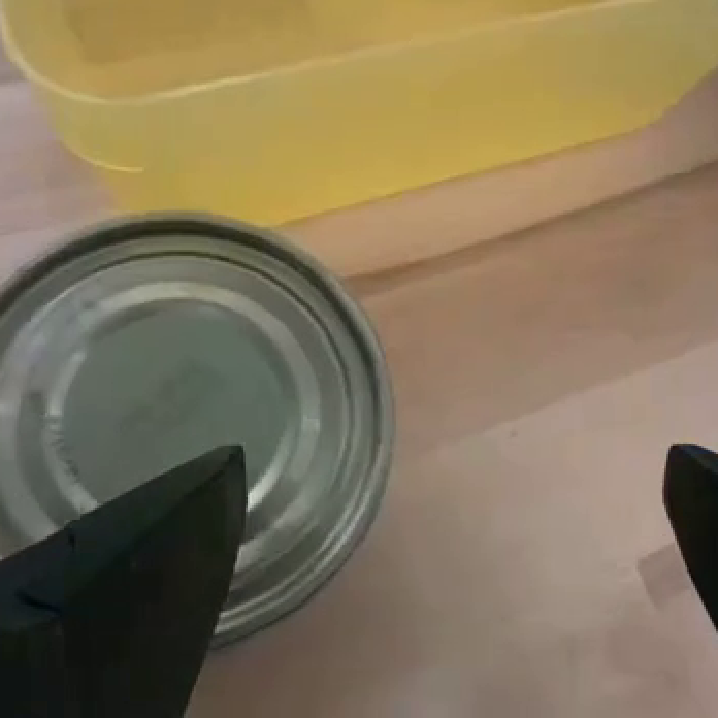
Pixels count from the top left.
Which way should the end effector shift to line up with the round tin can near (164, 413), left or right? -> Left, I think.
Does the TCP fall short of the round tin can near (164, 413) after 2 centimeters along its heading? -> nope
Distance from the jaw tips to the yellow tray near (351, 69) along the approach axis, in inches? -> About 1.3 inches.
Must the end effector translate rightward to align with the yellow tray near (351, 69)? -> nope
